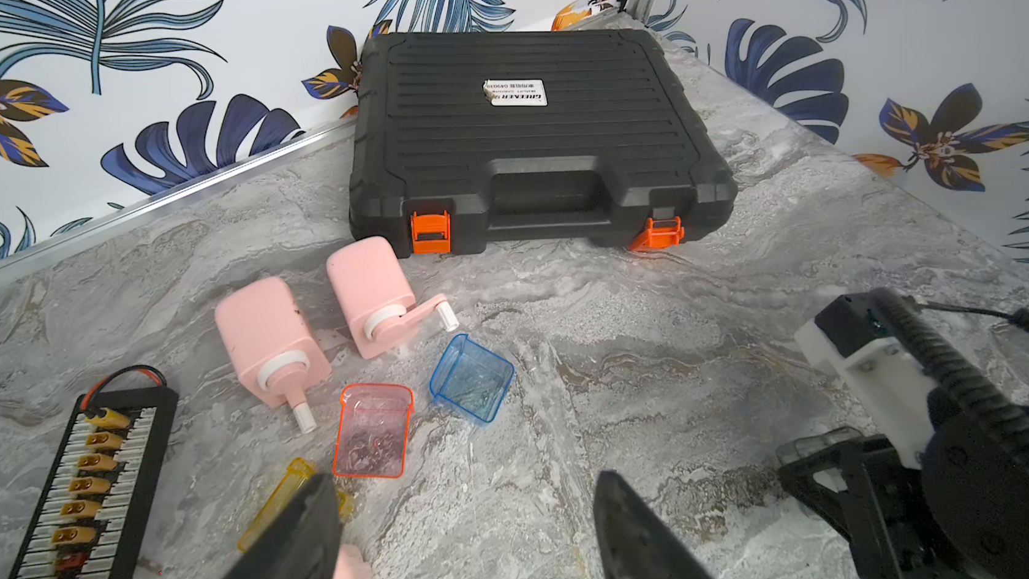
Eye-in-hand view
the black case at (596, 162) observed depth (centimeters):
39
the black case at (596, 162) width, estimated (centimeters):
35
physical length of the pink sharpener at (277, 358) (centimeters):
11
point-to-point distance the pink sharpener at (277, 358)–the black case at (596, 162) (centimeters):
31
